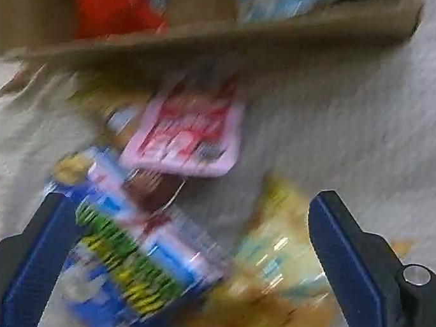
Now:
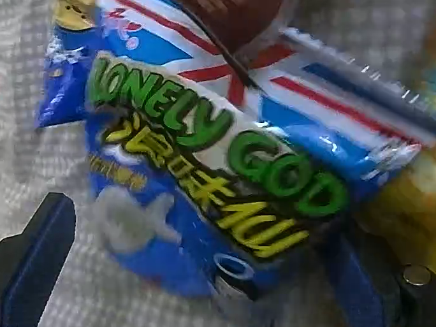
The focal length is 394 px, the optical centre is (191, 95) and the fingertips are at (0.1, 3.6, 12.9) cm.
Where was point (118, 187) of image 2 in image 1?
[77, 267]
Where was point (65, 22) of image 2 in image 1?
[61, 176]
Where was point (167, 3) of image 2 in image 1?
[119, 184]
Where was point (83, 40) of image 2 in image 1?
[67, 189]
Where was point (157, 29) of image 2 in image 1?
[113, 195]
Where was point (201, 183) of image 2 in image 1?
[119, 272]
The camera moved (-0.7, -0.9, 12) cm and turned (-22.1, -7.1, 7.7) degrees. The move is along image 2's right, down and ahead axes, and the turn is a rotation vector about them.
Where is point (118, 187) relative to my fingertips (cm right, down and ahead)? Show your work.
Same point in image 1: (77, 267)
Lens distortion: too large to triangulate
Estimated depth ≈ 12.2 cm
Right of the camera = (x − centre x) × depth / focal length = (118 − 191) × 12.2 / 394 = -2.3 cm
Down from the camera = (y − centre y) × depth / focal length = (187 − 95) × 12.2 / 394 = 2.8 cm
From the fingertips = (right, down, depth) − fingertips = (-2.3, 2.8, 12.2) − (0.1, 3.6, 12.9) = (-2.4, -0.8, -0.7) cm
Would the fingertips close on that exact spot? maybe
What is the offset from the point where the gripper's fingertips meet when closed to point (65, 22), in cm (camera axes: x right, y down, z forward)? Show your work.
Same point in image 1: (61, 176)
Lens distortion: too large to triangulate
Estimated depth ≈ 13.9 cm
Right of the camera ≈ -4.6 cm
Down from the camera ≈ -2.7 cm
From the fingertips = (right, down, depth) − fingertips = (-4.6, -2.7, 13.9) − (0.1, 3.6, 12.9) = (-4.7, -6.3, 1.0) cm
Would the fingertips close on that exact spot? no
